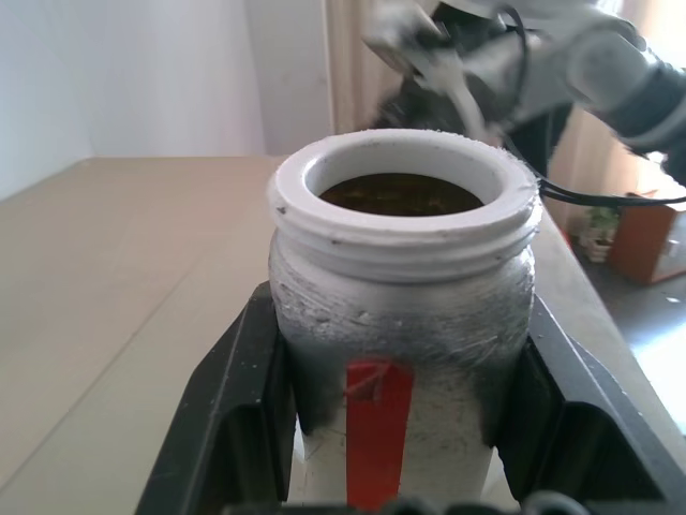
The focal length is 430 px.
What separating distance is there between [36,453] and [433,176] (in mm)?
304

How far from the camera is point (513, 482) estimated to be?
0.234ft

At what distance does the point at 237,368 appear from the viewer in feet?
0.209

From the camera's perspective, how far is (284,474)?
0.070m

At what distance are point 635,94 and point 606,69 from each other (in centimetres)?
3.0

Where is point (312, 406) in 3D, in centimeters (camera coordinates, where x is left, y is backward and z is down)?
(0.5, -7.2, 2.5)

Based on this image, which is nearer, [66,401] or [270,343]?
[270,343]

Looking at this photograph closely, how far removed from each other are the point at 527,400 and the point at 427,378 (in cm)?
1.9

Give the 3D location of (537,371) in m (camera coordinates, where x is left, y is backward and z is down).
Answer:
(-0.030, -0.065, 0.017)

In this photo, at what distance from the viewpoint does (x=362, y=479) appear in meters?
0.074

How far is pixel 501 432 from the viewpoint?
7.6 cm

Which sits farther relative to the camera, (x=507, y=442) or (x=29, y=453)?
(x=29, y=453)

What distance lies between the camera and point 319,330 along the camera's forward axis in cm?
6.2

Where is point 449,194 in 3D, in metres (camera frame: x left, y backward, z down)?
(-0.019, -0.074, -0.011)

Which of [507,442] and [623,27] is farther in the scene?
[623,27]

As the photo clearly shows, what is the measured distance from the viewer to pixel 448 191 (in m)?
0.074

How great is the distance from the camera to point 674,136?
11.62 inches

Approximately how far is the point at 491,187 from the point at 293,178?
0.031 metres

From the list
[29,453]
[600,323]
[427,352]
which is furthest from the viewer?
[600,323]

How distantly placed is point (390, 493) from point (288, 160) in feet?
0.201

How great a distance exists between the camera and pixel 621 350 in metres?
0.301

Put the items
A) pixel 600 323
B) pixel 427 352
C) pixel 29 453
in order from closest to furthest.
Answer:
pixel 427 352
pixel 29 453
pixel 600 323
